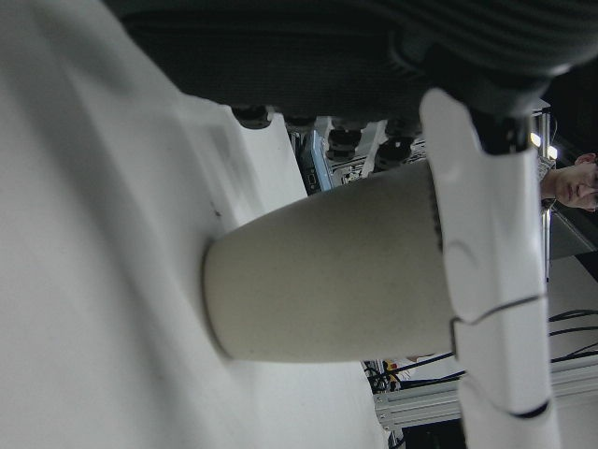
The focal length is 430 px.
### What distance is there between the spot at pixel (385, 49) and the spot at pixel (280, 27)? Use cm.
roughly 1.9 centimetres

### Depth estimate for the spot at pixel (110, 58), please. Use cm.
roughly 14.4 centimetres

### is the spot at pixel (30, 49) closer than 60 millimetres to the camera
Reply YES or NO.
NO

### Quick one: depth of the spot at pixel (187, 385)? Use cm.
roughly 14.2 centimetres

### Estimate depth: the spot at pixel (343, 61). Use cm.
roughly 7.9 centimetres

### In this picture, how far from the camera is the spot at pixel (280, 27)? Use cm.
roughly 7.3 centimetres

